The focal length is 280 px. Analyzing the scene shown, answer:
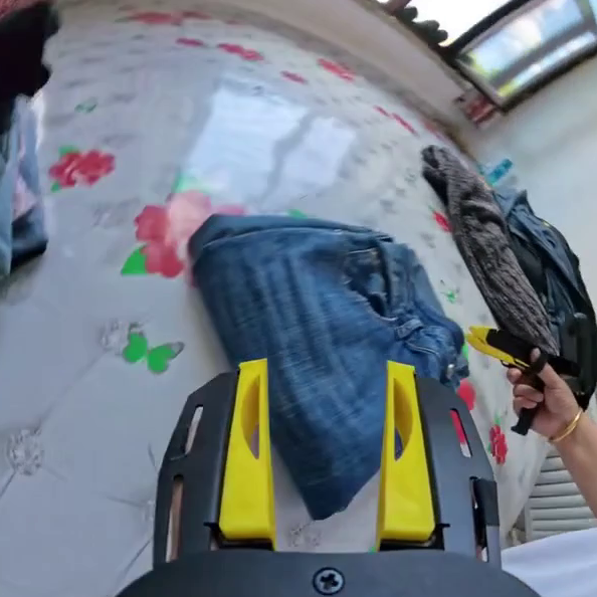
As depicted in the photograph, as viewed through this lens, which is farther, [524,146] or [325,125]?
[524,146]

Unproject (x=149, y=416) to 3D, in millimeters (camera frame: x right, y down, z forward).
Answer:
(-122, 87, 196)

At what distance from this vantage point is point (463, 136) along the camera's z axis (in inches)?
71.00

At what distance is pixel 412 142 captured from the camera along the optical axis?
3.335 feet

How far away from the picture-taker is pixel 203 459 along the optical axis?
2.80 inches

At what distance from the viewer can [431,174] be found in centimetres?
80.9

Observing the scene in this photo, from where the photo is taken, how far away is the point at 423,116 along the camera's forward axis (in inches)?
63.93

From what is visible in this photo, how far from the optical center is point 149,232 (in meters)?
0.281

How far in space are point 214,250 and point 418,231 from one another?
1.610 feet

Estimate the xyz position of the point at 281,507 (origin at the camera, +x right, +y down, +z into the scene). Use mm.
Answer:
(-19, 177, 200)

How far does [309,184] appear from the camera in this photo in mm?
467

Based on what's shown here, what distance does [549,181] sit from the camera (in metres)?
1.338

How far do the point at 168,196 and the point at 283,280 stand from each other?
190mm

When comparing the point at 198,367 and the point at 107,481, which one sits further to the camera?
the point at 198,367

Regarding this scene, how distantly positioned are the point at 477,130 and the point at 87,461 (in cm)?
257.6

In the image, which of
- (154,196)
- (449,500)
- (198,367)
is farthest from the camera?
(154,196)

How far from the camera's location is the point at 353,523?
0.217 m

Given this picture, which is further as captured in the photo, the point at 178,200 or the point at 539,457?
the point at 539,457

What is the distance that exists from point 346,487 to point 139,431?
0.170 metres

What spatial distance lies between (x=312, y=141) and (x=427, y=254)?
340 millimetres

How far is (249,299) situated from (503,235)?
75.8 cm

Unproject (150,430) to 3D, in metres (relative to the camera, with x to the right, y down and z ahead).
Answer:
(-0.120, 0.096, 0.190)

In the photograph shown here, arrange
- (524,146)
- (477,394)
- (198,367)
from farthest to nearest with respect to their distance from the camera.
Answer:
(524,146) → (477,394) → (198,367)
